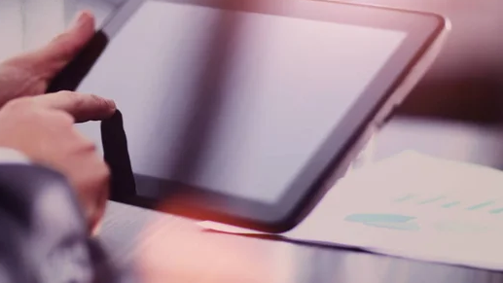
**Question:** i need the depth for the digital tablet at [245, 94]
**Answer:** 85 cm

